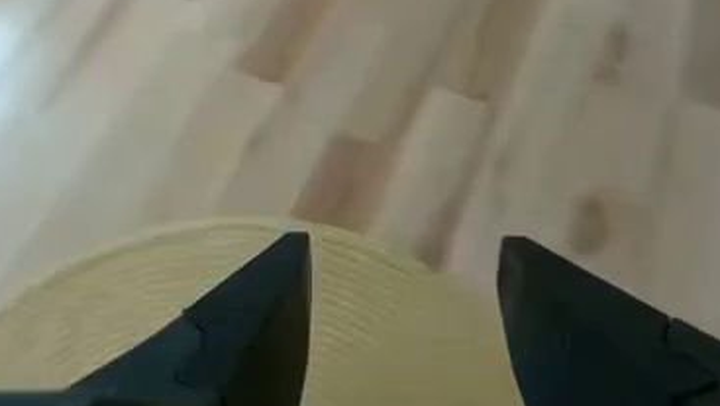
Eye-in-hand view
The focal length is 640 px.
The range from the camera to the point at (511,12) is 0.426 meters.
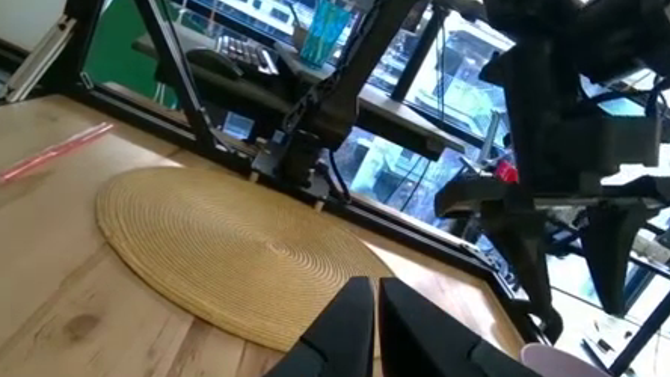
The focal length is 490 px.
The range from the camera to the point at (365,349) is 0.071 meters.
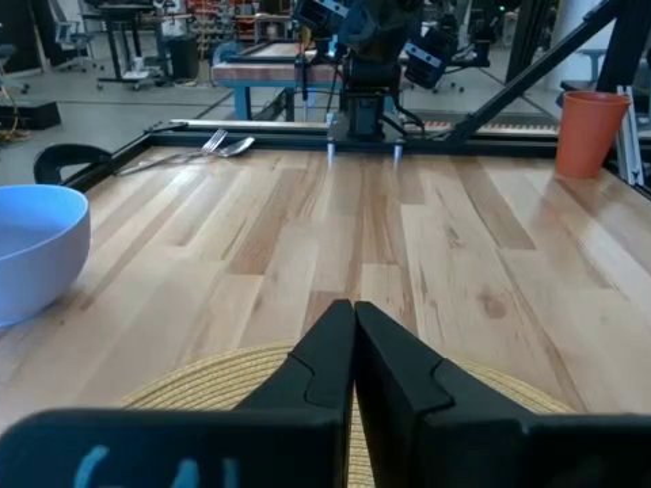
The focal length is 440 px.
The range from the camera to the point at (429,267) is 0.425 meters.
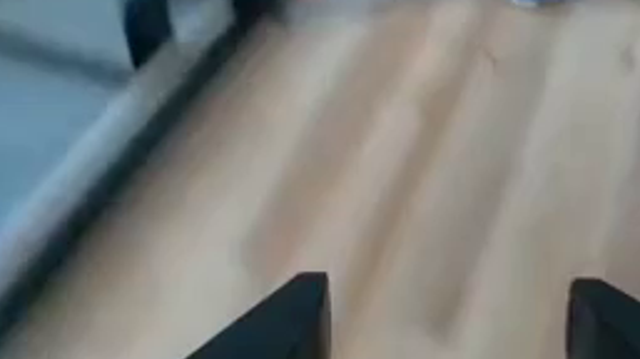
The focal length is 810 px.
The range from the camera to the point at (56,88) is 1.915 meters.
